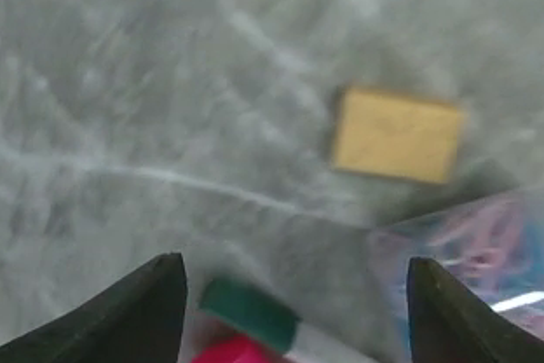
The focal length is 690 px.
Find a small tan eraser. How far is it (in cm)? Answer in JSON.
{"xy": [398, 136], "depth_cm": 18.8}
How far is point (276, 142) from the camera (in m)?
0.199
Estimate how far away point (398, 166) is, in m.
0.190
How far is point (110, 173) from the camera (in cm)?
20.0
